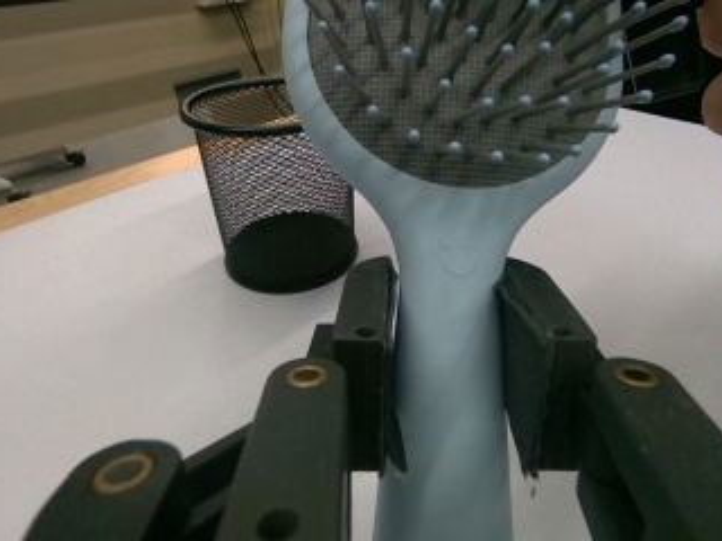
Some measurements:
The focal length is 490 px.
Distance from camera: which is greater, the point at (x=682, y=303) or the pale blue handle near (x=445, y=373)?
the point at (x=682, y=303)
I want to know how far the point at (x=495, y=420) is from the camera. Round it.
9 centimetres
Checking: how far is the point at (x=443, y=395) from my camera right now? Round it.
9 centimetres
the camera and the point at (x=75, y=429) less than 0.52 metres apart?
yes
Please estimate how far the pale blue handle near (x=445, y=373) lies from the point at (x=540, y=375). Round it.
2 centimetres
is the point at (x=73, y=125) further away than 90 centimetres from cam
yes
